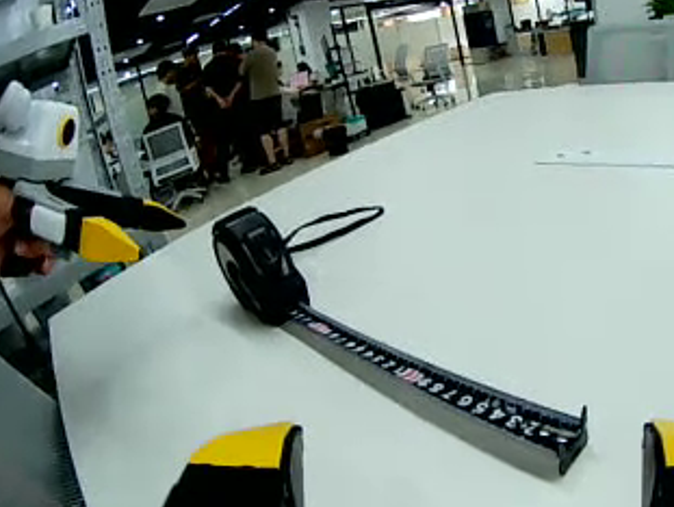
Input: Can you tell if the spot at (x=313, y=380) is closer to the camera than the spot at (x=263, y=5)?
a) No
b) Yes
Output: b) Yes
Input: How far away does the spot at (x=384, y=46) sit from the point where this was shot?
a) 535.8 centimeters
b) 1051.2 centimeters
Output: a) 535.8 centimeters
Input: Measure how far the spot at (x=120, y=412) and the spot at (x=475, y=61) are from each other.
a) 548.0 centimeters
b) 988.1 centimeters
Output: a) 548.0 centimeters
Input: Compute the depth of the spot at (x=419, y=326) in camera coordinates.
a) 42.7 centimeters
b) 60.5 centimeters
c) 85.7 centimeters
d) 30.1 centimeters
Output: d) 30.1 centimeters
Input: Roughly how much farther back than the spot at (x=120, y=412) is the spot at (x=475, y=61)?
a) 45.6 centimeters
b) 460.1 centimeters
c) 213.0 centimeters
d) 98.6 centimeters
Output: b) 460.1 centimeters
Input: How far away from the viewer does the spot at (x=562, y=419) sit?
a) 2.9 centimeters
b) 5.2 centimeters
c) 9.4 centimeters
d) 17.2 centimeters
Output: d) 17.2 centimeters
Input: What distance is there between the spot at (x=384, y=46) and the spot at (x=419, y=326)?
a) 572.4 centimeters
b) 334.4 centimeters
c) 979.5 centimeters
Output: a) 572.4 centimeters
